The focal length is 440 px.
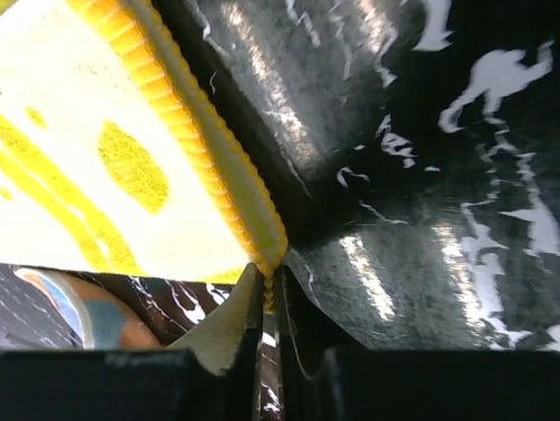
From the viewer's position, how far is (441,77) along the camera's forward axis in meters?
0.085

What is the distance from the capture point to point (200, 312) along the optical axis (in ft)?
0.761

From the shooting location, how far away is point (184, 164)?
5.39 inches

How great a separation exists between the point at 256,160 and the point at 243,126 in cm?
1.2

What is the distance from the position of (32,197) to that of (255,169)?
0.147 meters

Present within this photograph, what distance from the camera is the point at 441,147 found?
96 millimetres

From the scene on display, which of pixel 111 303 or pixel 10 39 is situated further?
pixel 111 303

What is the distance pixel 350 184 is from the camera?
117 mm

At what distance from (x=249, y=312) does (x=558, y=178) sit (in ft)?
0.235

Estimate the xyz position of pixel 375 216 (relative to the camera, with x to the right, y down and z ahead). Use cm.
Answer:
(2.6, 0.2, 12.1)

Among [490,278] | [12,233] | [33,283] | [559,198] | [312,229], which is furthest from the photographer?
[33,283]

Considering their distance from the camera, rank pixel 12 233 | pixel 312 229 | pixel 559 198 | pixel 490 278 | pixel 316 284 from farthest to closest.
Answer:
pixel 12 233
pixel 316 284
pixel 312 229
pixel 490 278
pixel 559 198

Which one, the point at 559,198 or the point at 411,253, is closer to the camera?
the point at 559,198

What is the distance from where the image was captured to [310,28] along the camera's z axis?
0.091 metres

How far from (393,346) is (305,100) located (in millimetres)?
105

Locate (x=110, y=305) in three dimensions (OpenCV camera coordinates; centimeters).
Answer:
(-10.9, 6.1, 27.7)

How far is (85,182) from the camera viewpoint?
7.00 inches

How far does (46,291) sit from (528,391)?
386 mm

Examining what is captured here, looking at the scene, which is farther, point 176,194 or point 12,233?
point 12,233

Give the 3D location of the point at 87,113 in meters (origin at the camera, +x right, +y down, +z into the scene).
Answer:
(-0.063, -0.032, 0.142)

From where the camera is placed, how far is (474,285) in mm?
121

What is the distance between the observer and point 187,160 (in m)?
0.135

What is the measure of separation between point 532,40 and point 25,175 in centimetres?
20.7
